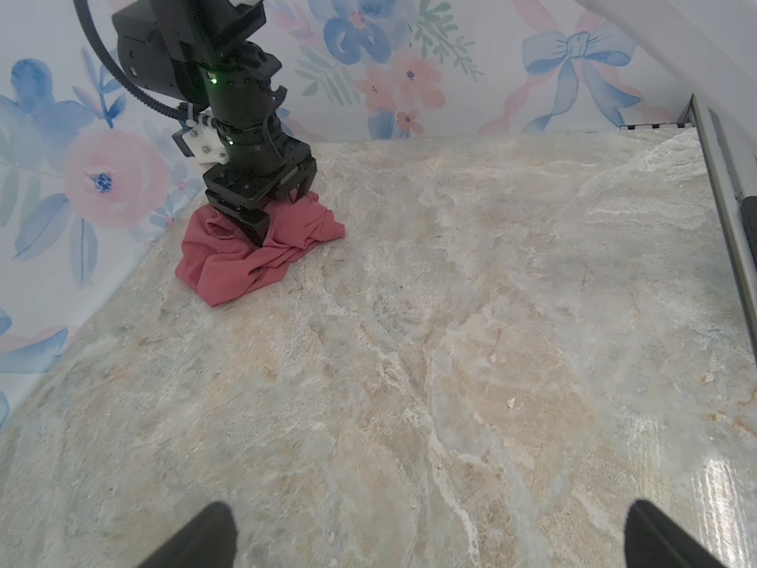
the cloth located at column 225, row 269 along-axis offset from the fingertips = 0.351 m
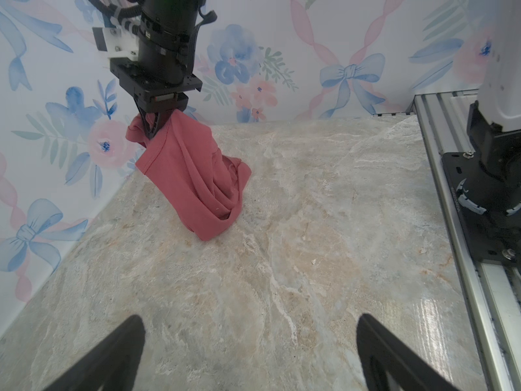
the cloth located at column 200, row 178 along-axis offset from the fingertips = 0.260 m
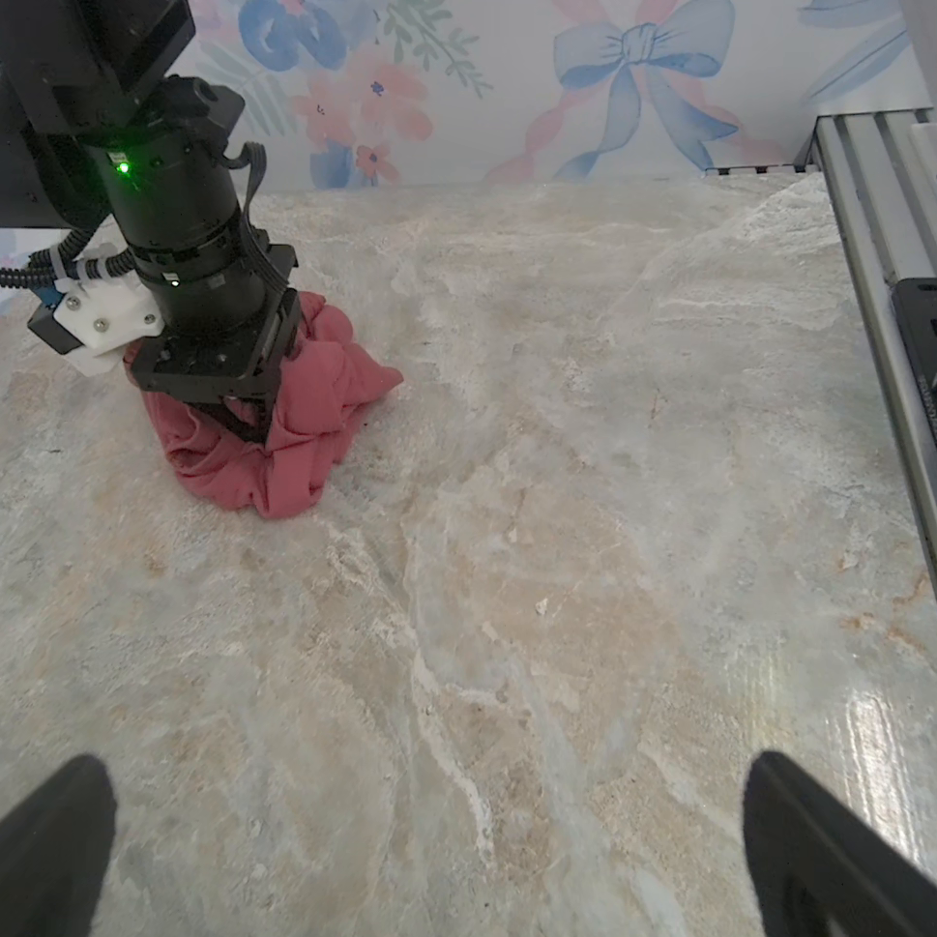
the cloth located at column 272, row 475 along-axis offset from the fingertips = 0.276 m
